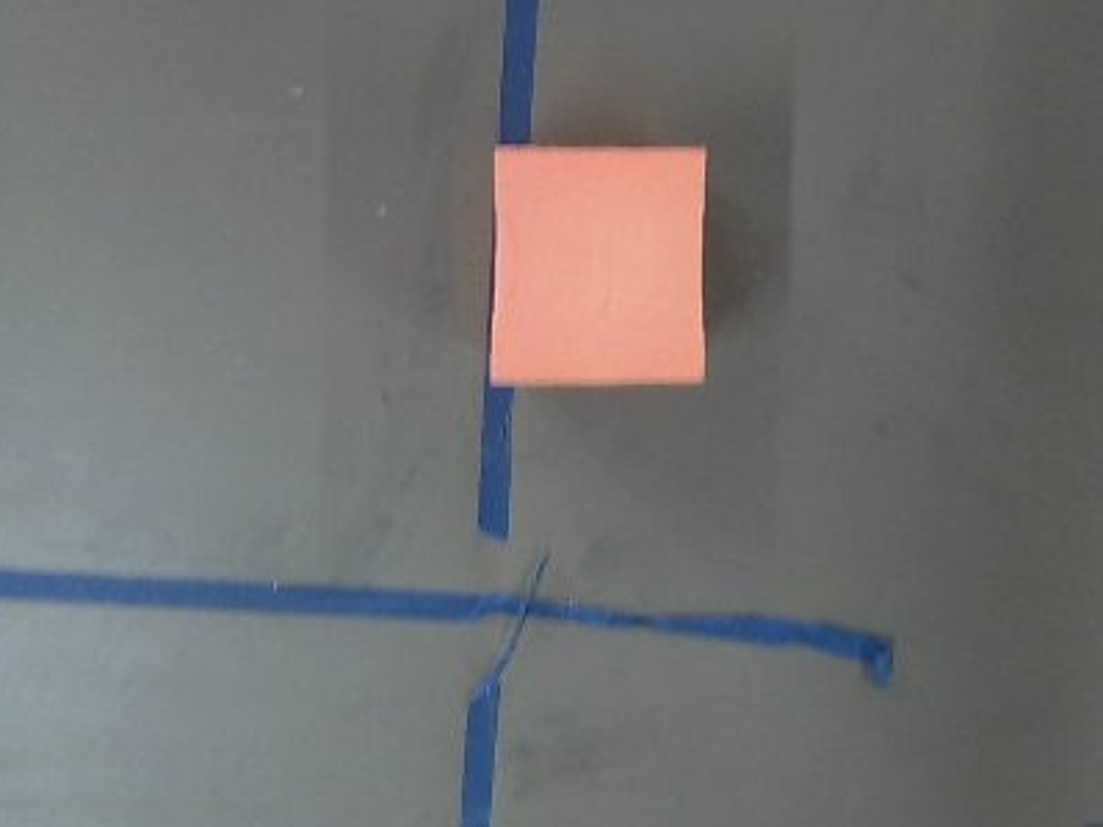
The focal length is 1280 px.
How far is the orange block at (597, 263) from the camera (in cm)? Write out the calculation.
Actual size: about 6.3 cm
Edges: (597, 150), (597, 383)
Size in the image = 383 - 150 = 233 px
Depth = focal length * actual size / size in the image = 1280 * 6.3 / 233 = 34.6 cm
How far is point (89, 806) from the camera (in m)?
0.426
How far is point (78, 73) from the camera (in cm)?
39.5
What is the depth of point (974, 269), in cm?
41.3
